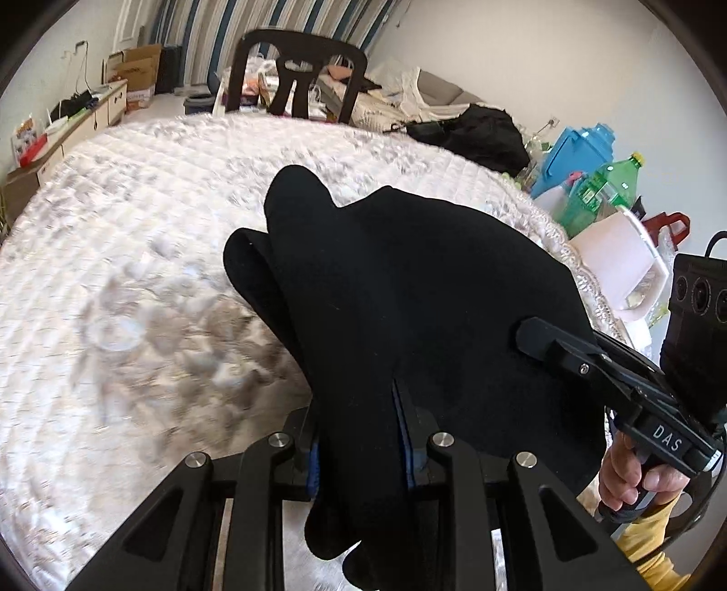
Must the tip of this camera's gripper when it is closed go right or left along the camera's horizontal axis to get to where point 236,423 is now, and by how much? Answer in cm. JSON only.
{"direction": "left", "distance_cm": 6.9}

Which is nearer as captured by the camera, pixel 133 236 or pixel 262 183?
pixel 133 236

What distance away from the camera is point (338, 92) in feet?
6.482

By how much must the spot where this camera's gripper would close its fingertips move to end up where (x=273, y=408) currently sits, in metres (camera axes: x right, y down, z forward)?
(-0.050, 0.020, 0.021)

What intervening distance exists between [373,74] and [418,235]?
11.790 feet

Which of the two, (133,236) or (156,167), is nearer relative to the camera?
(133,236)

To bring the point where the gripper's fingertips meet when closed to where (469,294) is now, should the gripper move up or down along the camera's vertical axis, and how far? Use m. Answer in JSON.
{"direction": "up", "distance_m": 0.046}

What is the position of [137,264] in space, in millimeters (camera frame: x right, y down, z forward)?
(-168, -38, 162)

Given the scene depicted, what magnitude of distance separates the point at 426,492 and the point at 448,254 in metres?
0.136

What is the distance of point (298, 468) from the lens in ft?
0.227

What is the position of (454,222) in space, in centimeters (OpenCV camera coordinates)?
(6.3, -6.1, 17.3)

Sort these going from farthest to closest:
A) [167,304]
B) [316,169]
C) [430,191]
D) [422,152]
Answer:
1. [422,152]
2. [430,191]
3. [316,169]
4. [167,304]

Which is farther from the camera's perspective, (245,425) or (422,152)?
(422,152)

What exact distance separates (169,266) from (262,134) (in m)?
0.268

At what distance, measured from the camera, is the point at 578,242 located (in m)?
0.342

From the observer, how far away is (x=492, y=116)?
3.557ft

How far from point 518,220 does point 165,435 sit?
539 mm

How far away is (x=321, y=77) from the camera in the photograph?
86.34 inches

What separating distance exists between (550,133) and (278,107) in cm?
187.5

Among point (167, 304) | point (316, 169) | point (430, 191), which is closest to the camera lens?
point (167, 304)

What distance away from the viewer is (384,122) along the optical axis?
167.0 cm

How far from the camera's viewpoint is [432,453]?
7.5 centimetres

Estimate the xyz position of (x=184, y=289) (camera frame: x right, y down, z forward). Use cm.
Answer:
(-12.2, -1.7, 16.9)

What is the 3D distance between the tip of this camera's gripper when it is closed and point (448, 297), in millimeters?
69

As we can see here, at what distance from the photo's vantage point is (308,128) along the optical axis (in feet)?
1.256

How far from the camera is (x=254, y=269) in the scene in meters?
0.118
